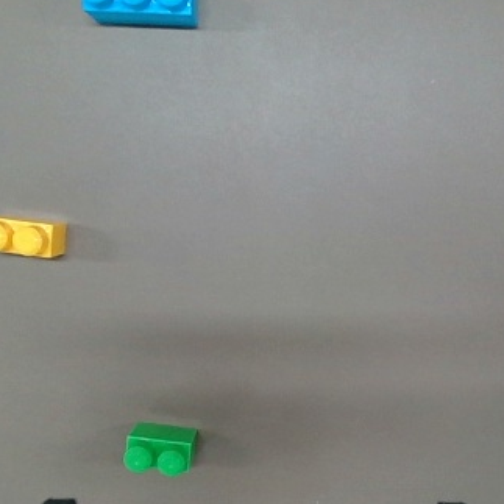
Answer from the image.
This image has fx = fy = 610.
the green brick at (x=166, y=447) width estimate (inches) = 2.6
